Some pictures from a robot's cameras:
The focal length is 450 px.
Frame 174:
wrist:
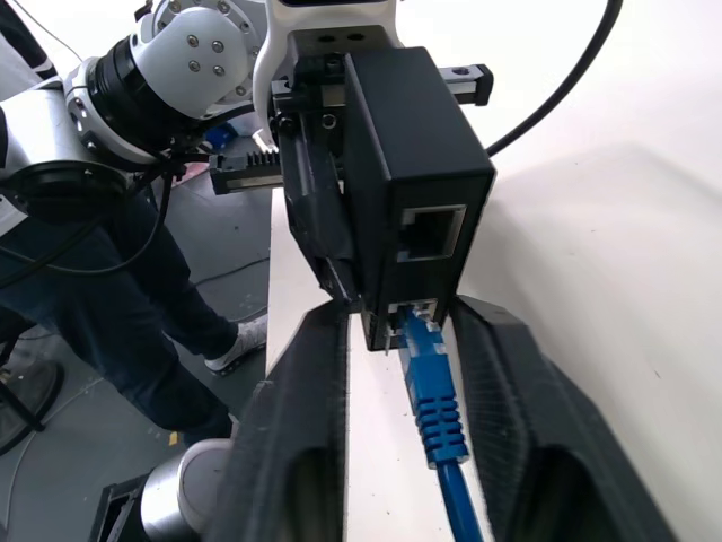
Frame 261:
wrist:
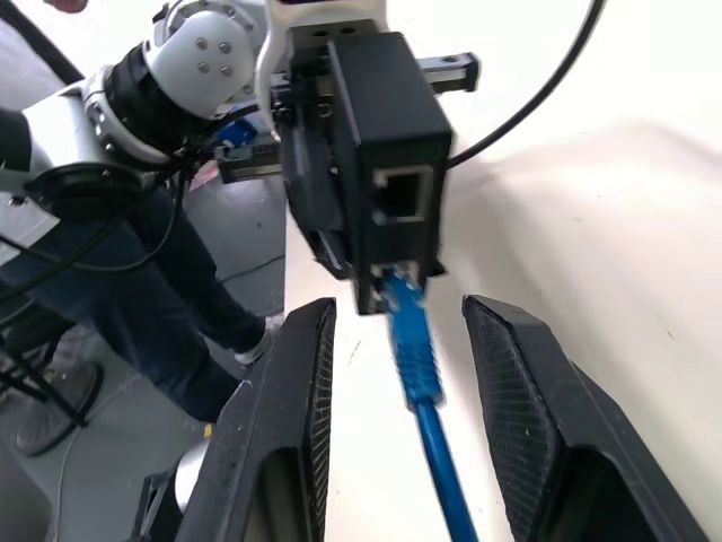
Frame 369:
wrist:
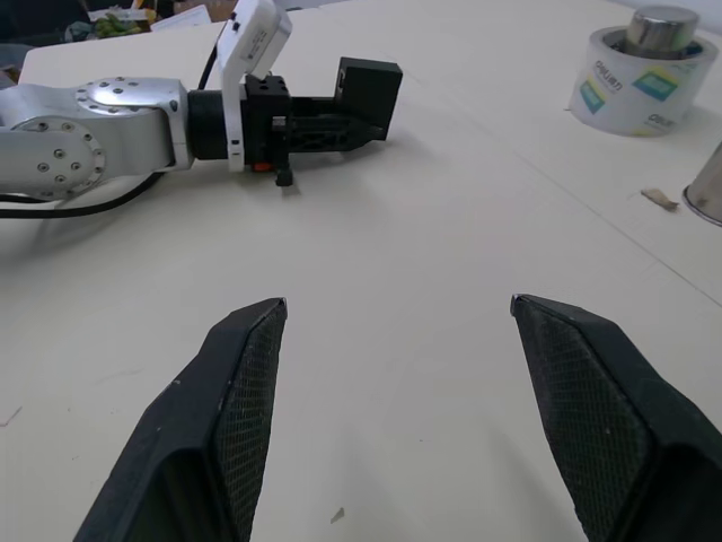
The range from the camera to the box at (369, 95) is 32.1 centimetres.
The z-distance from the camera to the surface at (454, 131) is 37.4 centimetres.
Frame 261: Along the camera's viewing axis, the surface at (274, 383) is 6.6 centimetres out.
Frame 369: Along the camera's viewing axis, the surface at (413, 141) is 36.0 centimetres out.
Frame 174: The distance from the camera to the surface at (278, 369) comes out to 7.3 centimetres.
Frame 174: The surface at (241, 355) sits 125.6 centimetres from the camera.
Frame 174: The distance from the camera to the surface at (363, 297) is 10.3 centimetres.
